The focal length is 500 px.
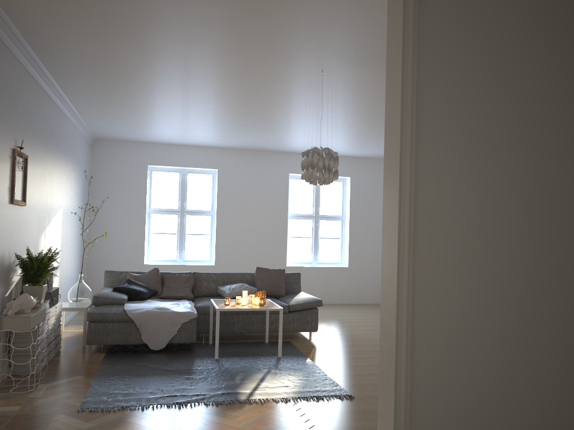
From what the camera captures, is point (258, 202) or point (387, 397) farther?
point (258, 202)

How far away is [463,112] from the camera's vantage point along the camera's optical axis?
1981 millimetres

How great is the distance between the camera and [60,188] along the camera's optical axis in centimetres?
612

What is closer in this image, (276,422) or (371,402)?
(276,422)

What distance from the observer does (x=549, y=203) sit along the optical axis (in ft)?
6.78

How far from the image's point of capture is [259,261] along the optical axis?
8998 mm

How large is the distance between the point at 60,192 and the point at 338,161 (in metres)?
3.60

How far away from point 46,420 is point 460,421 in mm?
2620

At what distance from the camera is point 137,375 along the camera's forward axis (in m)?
4.26

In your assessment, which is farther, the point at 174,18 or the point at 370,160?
the point at 370,160

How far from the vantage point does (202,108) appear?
6152 mm

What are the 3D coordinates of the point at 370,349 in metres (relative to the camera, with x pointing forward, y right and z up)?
(5.58, 0.93, -1.42)

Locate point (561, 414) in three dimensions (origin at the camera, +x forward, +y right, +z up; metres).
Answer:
(2.06, 1.14, -0.80)

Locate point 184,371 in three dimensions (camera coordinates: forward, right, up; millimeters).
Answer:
(4432, -912, -1327)

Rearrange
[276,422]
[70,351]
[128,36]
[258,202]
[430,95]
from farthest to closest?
1. [258,202]
2. [70,351]
3. [128,36]
4. [276,422]
5. [430,95]

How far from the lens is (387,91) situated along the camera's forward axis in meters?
2.05

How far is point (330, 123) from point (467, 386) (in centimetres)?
518

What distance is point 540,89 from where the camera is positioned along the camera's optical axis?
6.79 feet

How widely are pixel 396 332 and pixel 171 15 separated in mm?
2796

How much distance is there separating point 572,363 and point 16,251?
428 centimetres

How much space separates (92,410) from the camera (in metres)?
3.38

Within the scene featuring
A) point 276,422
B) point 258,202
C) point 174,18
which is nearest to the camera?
point 276,422

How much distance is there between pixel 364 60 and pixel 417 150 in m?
2.66
